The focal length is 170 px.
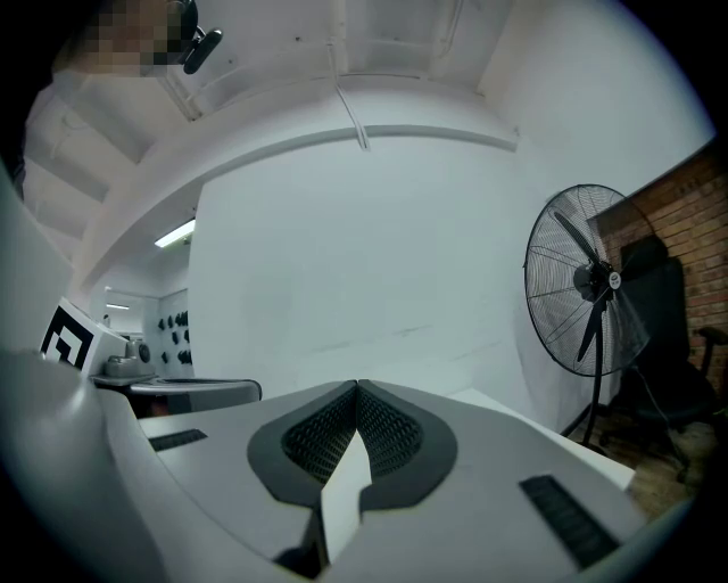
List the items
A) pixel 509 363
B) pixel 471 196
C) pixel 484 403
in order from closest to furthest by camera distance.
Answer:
pixel 484 403, pixel 509 363, pixel 471 196

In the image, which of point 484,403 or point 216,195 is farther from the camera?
point 216,195

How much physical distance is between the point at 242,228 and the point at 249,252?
0.155 meters

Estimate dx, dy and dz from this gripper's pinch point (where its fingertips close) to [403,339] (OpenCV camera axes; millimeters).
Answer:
(158, 106, 499)

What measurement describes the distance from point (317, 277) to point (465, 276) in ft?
1.978

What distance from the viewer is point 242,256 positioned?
2.230 ft

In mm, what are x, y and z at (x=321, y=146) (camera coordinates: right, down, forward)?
(-237, -877, 798)

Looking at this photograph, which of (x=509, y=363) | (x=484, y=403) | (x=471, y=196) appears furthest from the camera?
(x=471, y=196)

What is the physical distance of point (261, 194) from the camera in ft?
2.438

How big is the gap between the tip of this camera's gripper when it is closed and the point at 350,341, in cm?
51.5

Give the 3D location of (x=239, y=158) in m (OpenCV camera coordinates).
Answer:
(-0.771, -0.865, 0.764)

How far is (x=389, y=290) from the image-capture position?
0.639 metres

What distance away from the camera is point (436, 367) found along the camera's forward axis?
0.583m

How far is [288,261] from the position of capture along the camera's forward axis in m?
0.669

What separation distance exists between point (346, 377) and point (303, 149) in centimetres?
121.3

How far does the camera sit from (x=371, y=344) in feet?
1.985

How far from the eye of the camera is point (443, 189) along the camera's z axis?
0.726m

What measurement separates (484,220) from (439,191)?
0.259 m

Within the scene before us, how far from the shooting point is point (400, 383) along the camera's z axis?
1.888 ft

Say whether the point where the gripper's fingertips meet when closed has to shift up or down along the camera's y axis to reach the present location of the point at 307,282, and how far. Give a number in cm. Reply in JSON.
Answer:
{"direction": "up", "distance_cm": 10.5}

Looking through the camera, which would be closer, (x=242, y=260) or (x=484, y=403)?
(x=484, y=403)

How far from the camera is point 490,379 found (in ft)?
1.846

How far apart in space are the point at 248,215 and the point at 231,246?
0.177m

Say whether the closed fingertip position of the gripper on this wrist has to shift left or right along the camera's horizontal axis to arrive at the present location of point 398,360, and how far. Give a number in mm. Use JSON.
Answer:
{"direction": "right", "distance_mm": 140}

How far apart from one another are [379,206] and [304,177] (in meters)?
0.434

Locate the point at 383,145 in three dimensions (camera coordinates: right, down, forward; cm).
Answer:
(12.6, -86.7, 79.0)

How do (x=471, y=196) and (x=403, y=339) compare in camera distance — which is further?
(x=471, y=196)
